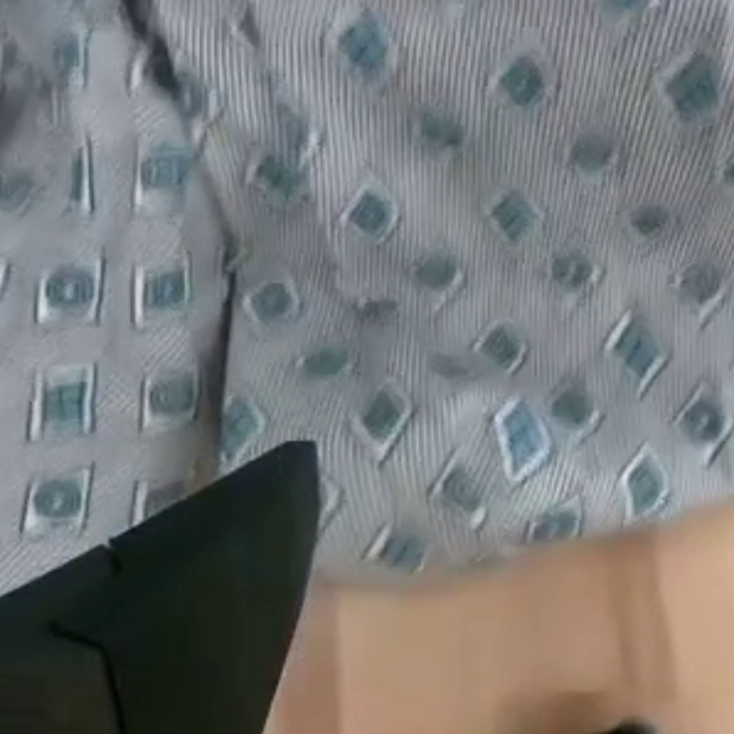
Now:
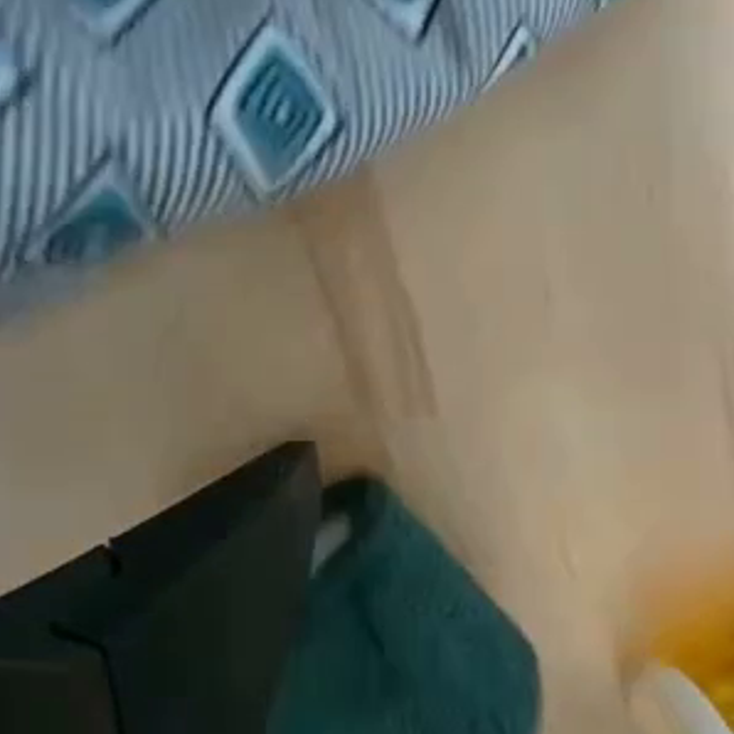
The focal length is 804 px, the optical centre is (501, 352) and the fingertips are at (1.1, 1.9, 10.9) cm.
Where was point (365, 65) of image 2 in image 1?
[683, 471]
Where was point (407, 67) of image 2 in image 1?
[700, 477]
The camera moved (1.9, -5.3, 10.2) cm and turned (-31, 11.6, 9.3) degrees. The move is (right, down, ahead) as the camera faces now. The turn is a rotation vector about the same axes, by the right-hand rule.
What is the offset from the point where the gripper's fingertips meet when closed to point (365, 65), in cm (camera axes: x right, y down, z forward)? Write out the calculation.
Match in image 1: (683, 471)
Lens distortion: small
Without the rotation = (683, 471) rotated by (31, -11.6, -9.3) degrees = (501, 1)
Shift in x = 501 - 365 = 136 px
Pixels from centre = 501 - 501 = 0 px
Depth = (focal length * move right - pixels from centre * move ahead) / shift = (804 * 1.9 - 0 * 10.2) / 136 = (1527.6 - 0) / 136 = 1527.6 / 136 = 11.2 cm
Right of the camera = (x - centre x) * depth / focal length = (365 - 501) * 11.2 / 804 = -1.9 cm
Down from the camera = (y - centre y) * depth / focal length = (65 - 352) * 11.2 / 804 = -4.0 cm
From the fingertips = (right, down, depth) - fingertips = (-1.9, -4.0, 11.2) - (1.1, 1.9, 10.9) = (-3.0, -5.9, 0.3) cm
Between the fingers? no
